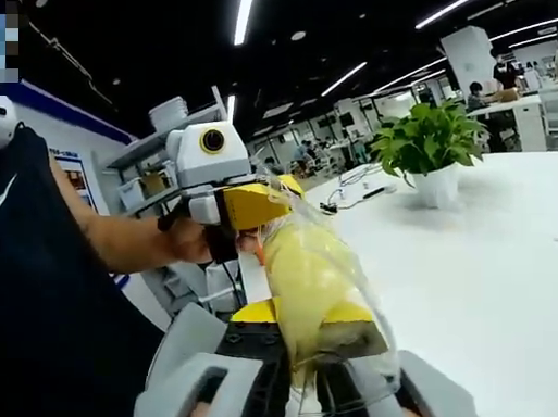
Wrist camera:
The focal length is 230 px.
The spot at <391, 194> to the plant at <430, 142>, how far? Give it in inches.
18.6 inches
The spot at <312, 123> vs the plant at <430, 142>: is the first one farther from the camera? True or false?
true
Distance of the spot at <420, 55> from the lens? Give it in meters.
3.887 meters
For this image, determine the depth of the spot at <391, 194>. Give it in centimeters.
90.4 centimeters
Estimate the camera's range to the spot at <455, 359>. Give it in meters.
0.189 meters
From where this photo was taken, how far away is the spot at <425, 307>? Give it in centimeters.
31.2 centimeters
